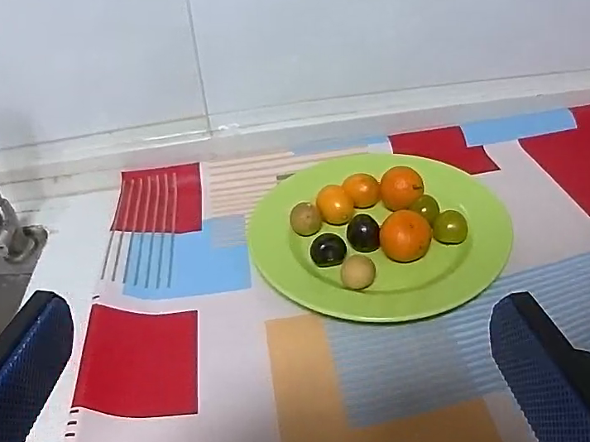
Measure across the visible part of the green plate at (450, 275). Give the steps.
True size ≈ 21.5 cm
Edge pixels: (247, 237), (512, 237)
Apparent size = 512 − 247 = 265 px
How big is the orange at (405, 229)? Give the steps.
True size ≈ 3.9 cm
Edge pixels: (405, 210), (405, 261)
Apparent size = 261 − 210 = 51 px
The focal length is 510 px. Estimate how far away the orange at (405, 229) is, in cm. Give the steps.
Depth = focal length × true size / apparent size = 510 × 3.9 / 51 = 39.0 cm
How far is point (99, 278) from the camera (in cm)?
38.5
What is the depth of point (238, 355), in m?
0.33
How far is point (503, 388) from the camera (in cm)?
27.3
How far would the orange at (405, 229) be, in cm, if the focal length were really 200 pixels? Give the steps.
Depth = focal length × true size / apparent size = 200 × 3.9 / 51 = 15.3 cm
